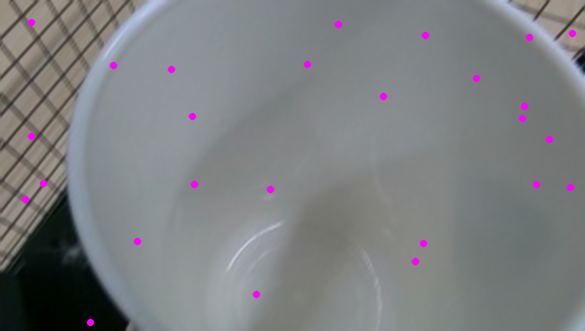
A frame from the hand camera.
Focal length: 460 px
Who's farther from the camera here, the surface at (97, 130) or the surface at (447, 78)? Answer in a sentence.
Out of the surface at (97, 130) and the surface at (447, 78), the one further from the camera is the surface at (447, 78).
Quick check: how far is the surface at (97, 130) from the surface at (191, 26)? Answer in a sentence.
The segment joining the surface at (97, 130) and the surface at (191, 26) has a length of 21mm.
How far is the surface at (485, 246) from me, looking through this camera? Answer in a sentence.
From where the picture was taken, the surface at (485, 246) is about 76mm away.
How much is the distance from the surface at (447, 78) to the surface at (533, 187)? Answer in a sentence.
The surface at (447, 78) and the surface at (533, 187) are 21mm apart.
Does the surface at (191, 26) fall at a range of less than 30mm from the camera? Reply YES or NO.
NO
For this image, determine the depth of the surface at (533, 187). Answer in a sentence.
From where the picture was taken, the surface at (533, 187) is about 65mm away.
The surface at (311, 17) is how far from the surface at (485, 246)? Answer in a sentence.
distance from the surface at (485, 246) to the surface at (311, 17) is roughly 46mm
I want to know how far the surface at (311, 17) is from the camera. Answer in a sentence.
The estimated depth of the surface at (311, 17) from the camera is 72mm.
